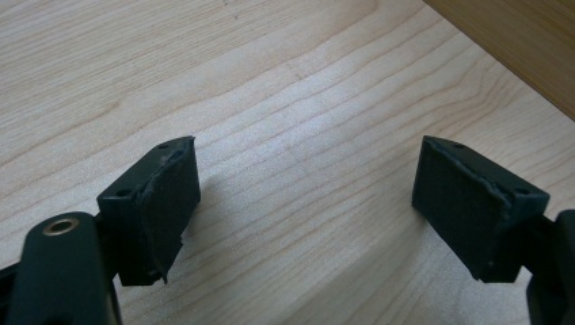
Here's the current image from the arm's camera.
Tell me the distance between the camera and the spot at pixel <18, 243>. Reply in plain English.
Roughly 9.4 centimeters.

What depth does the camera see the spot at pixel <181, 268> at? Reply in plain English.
I'd estimate 9.1 centimeters.

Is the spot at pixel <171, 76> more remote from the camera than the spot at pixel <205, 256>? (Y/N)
Y

